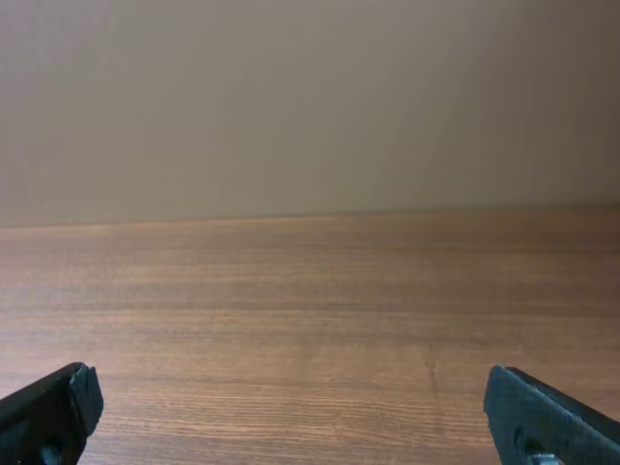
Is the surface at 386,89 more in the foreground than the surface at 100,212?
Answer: Yes
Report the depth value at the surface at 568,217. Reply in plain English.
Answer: Somewhere near 58 cm.
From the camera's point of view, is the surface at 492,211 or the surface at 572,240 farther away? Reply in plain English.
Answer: Probably the surface at 492,211.
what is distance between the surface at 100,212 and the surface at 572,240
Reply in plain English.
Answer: Just about 67 cm.
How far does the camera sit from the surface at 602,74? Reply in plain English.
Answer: It's 53 cm away.
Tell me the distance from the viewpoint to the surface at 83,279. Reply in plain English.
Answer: About 51 cm.
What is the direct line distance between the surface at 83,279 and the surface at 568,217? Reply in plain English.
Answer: The distance is about 64 cm.
